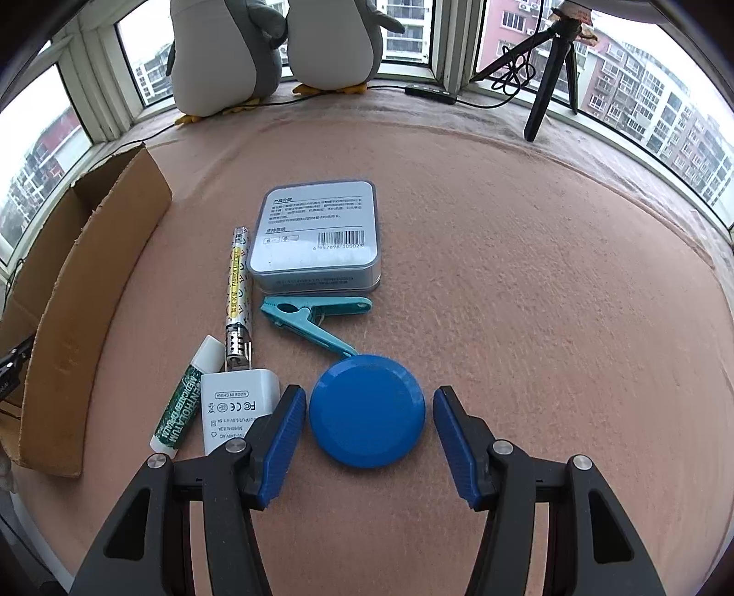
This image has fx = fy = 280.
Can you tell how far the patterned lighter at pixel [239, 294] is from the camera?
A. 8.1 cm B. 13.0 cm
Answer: B. 13.0 cm
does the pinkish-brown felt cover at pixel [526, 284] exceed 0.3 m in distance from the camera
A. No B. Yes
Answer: A. No
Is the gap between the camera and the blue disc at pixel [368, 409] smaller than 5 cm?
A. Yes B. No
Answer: B. No
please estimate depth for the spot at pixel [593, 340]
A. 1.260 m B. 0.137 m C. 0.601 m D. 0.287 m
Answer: B. 0.137 m
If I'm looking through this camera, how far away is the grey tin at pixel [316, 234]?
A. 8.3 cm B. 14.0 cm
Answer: B. 14.0 cm
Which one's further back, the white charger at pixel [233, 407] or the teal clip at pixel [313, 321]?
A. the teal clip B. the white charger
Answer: A. the teal clip
